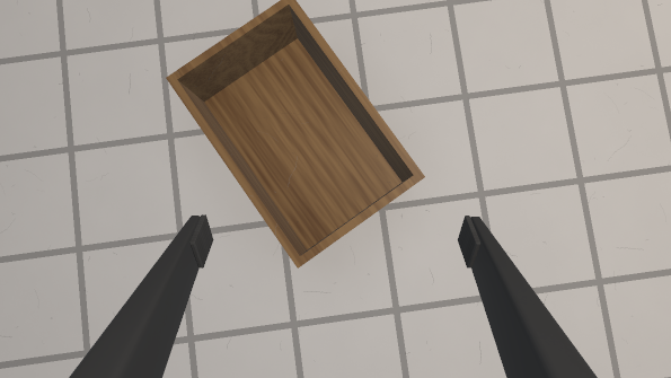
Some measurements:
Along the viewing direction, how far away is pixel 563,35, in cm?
21.6 cm
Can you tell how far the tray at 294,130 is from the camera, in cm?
21.2 cm
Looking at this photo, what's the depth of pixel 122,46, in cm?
22.1 cm
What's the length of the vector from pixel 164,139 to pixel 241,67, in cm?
6.2 cm
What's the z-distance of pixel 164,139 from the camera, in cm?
21.6 cm
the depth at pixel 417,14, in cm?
21.9 cm
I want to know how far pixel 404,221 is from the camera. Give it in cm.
20.9 cm
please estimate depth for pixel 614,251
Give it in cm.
20.5 cm
